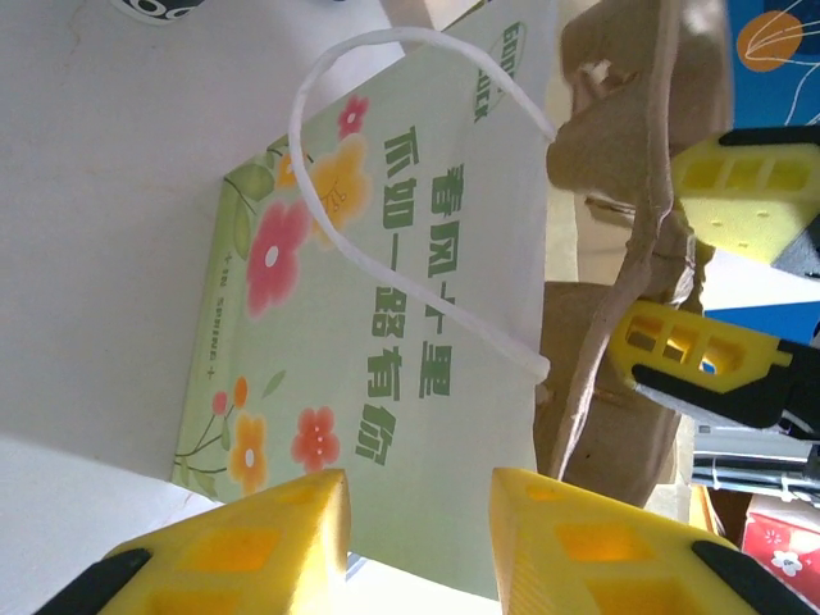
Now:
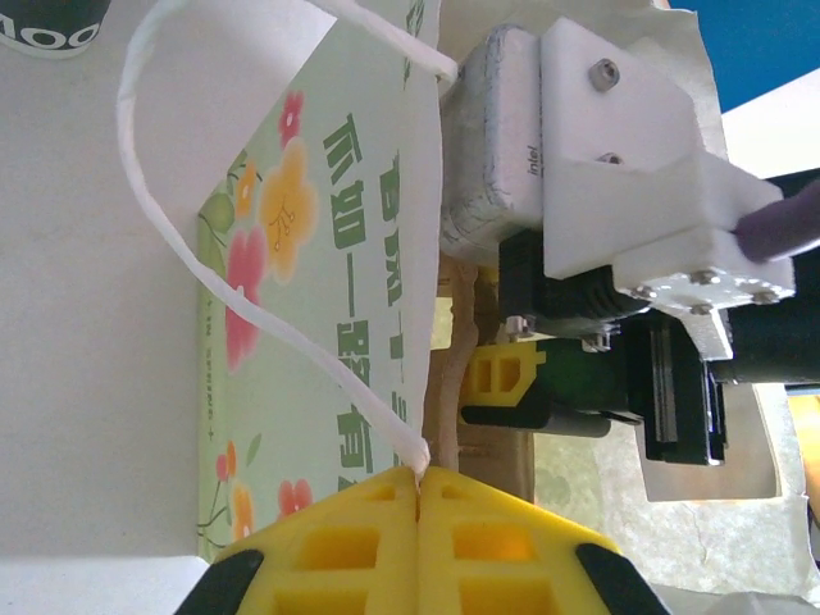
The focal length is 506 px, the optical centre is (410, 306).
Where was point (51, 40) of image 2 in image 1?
[153, 8]
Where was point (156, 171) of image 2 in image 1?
[205, 142]
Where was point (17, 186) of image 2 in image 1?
[85, 122]
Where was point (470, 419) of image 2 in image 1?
moved
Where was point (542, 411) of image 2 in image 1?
moved
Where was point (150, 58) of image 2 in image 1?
[224, 44]
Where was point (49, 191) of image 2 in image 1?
[110, 134]
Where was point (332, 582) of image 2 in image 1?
on the gripper
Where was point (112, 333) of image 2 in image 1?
[131, 274]
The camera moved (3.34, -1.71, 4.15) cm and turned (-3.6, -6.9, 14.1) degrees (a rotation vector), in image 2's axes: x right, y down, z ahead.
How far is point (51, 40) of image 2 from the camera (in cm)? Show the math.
Match in image 1: (153, 8)
Lens distortion: small
With the camera's turn undone = (153, 8) rotated by (3.6, 6.9, -14.1) degrees = (152, 47)
Shift in x = 152 - 51 = 101 px
Pixels from centre = 152 - 410 = -258 px
Depth = (focal length * move right - pixels from centre * move ahead) / shift = (506 * 3.34 - (-258) * 4.15) / 101 = (1690.04 - (-1070.7)) / 101 = 2760.74 / 101 = 27.3 cm
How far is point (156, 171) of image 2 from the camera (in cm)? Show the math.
Match in image 1: (205, 142)
Lens distortion: small
With the camera's turn undone = (205, 142) rotated by (3.6, 6.9, -14.1) degrees = (233, 161)
Shift in x = 233 - 156 = 77 px
Pixels from centre = 233 - 410 = -177 px
Depth = (focal length * move right - pixels from centre * move ahead) / shift = (506 * 3.34 - (-177) * 4.15) / 77 = (1690.04 - (-734.55)) / 77 = 2424.59 / 77 = 31.5 cm
